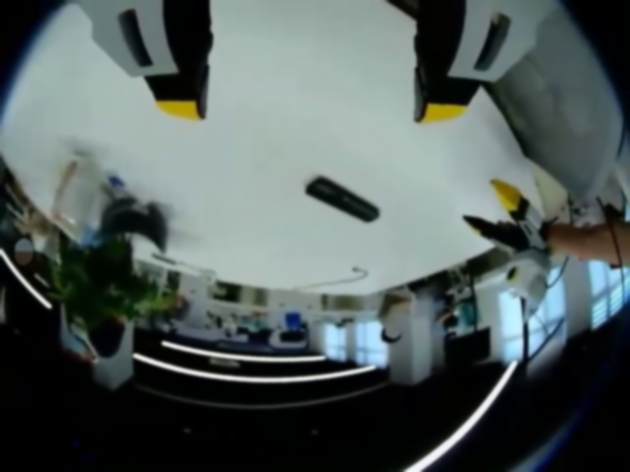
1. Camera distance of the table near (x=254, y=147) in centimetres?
23.8cm.
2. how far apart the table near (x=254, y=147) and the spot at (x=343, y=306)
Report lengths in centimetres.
346.4cm.
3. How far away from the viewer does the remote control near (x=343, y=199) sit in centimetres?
32.5cm.
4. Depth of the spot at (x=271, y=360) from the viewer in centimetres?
477.4cm.
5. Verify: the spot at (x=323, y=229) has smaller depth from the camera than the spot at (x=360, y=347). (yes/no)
Yes.
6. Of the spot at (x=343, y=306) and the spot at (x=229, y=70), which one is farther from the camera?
The spot at (x=343, y=306).
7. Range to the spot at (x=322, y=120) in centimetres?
20.5cm.
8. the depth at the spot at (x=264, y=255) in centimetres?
60.1cm.
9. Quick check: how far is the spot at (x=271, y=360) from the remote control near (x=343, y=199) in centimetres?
571.0cm.
